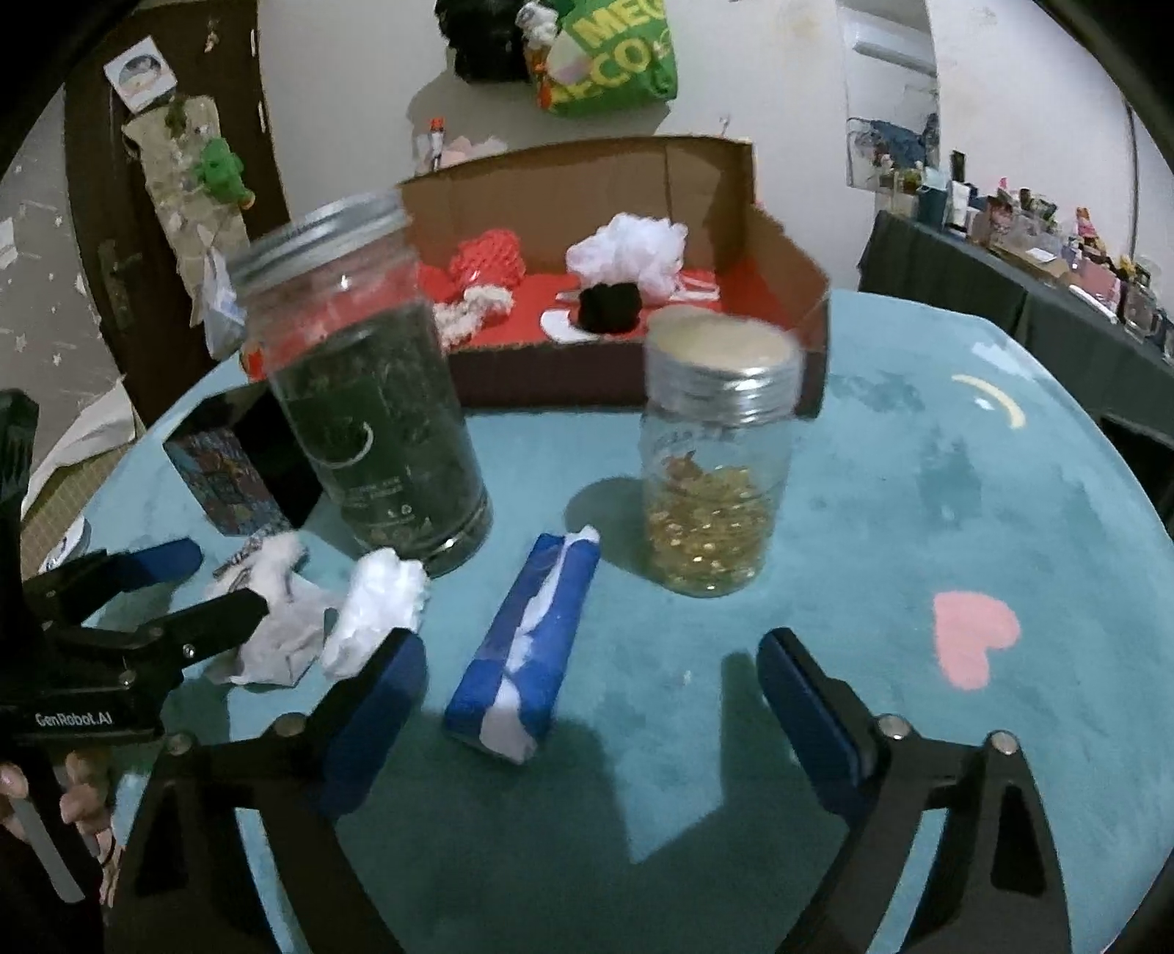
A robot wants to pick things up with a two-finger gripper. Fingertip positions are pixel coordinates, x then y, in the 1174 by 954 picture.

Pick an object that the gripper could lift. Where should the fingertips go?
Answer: [[606, 429], [829, 455]]

